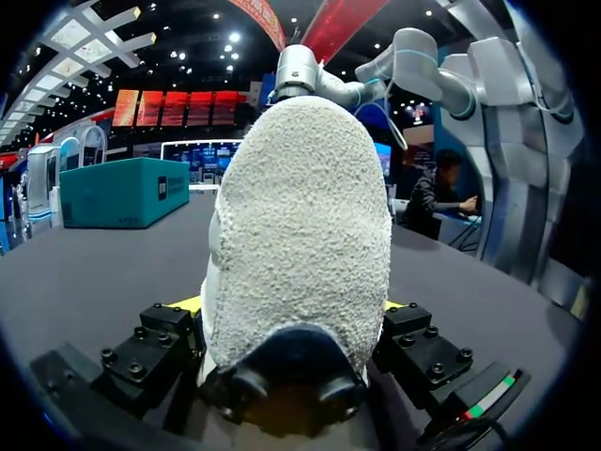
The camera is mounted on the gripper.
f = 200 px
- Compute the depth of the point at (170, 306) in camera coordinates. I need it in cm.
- I'd estimate 7.1 centimetres.
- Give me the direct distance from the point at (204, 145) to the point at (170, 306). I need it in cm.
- Around 576.1 centimetres.
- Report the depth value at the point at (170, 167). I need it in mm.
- Close to 430 millimetres.
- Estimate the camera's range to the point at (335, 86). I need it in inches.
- Around 17.5 inches.
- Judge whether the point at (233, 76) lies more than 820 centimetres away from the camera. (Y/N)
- N
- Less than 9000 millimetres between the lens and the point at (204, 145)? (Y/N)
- Y
